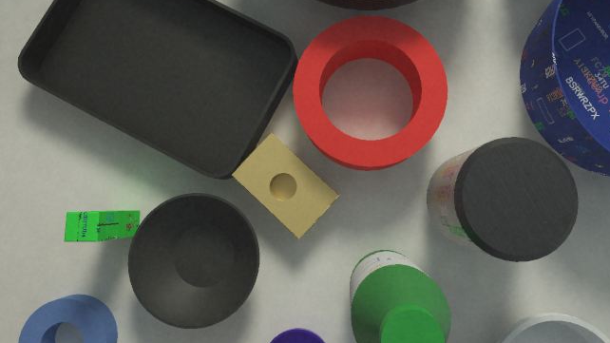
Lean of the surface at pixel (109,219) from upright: 0°
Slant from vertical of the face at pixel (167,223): 44°
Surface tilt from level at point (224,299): 47°
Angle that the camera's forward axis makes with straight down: 6°
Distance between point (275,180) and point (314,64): 10 centimetres
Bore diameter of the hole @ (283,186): 2 centimetres
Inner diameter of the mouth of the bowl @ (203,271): 9 centimetres
